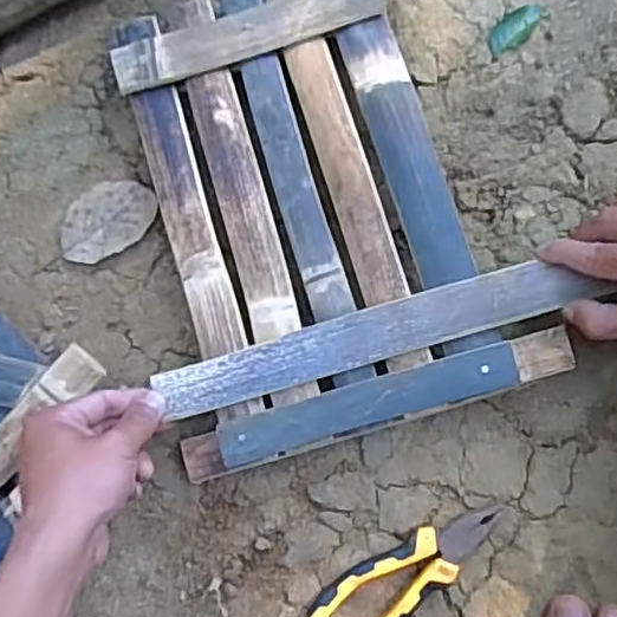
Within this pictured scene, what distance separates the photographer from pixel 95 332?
1.871 feet

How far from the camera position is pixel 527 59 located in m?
0.57

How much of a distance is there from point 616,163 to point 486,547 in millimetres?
308

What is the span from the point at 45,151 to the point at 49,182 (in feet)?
0.09

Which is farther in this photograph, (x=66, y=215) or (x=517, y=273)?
(x=66, y=215)

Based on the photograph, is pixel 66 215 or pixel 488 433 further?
pixel 66 215

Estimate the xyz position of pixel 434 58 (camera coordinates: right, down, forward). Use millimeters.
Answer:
(101, -196, 575)

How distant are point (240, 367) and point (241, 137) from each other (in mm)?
173

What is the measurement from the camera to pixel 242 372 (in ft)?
1.66

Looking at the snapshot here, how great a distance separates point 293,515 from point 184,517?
0.08 meters

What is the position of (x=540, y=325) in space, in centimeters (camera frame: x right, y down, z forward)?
(17.1, 1.3, 51.9)

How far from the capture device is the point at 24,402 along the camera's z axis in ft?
1.72

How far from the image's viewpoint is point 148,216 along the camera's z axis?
574 mm

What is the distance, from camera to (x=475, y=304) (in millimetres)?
491

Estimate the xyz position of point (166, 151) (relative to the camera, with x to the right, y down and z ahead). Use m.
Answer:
(-0.105, -0.116, 0.552)

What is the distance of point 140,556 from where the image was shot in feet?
1.80

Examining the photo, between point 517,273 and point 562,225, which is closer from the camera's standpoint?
point 517,273

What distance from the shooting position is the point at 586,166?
55.5 cm

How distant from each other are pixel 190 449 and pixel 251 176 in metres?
0.20

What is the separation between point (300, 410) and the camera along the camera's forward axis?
1.619 feet

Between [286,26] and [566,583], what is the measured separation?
0.46m
